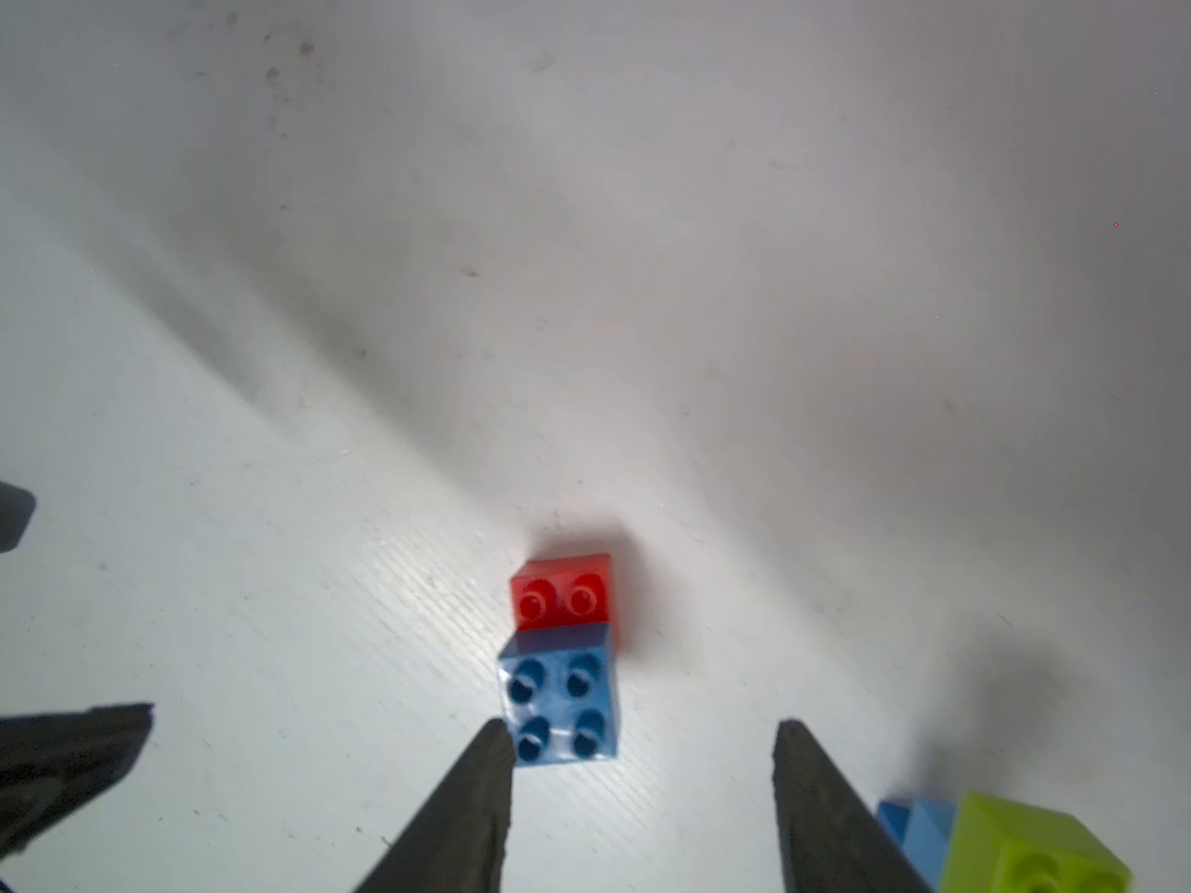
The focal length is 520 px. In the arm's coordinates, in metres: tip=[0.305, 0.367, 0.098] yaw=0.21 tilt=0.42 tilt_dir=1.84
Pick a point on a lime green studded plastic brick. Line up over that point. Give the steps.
Lime green studded plastic brick: pixel (1027, 868)
Going straight down, the gripper lands at: (639, 604)
Gap right in the picture ≈ 0.095 m
Gap up in the picture ≈ -0.042 m
Picture right, in the arm's axes = (cos(yaw), sin(yaw)) = (cos(0.21), sin(0.21)) = (0.978, 0.208)
Picture up, in the arm's axes = (-sin(yaw), cos(yaw)) = (-0.208, 0.978)
Move = gap right × picture right + gap up × picture up = 0.095 × (0.978, 0.208) + (-0.042) × (-0.208, 0.978) = (0.102, -0.021) m
Goal = tip + move = (0.305, 0.367) + (0.102, -0.021) = (0.407, 0.346) m
Distance to move = √(0.102² + (-0.021)²) = 0.104 m
Already lined up (within 0.02 m)? 0.104 ≥ 0.02, so no
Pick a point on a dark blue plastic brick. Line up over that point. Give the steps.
Dark blue plastic brick: pixel (557, 666)
Going straight down, the gripper lands at: (639, 604)
Gap right in the picture ≈ -0.023 m
Gap up in the picture ≈ -0.006 m
Picture right, in the arm's axes = (cos(yaw), sin(yaw)) = (cos(0.21), sin(0.21)) = (0.978, 0.208)
Picture up, in the arm's axes = (-sin(yaw), cos(yaw)) = (-0.208, 0.978)
Move = gap right × picture right + gap up × picture up = -0.023 × (0.978, 0.208) + (-0.006) × (-0.208, 0.978) = (-0.021, -0.011) m
Goal = tip + move = (0.305, 0.367) + (-0.021, -0.011) = (0.284, 0.356) m
Distance to move = √((-0.021)² + (-0.011)²) = 0.024 m
Already lined up (within 0.02 m)? 0.024 ≥ 0.02, so no
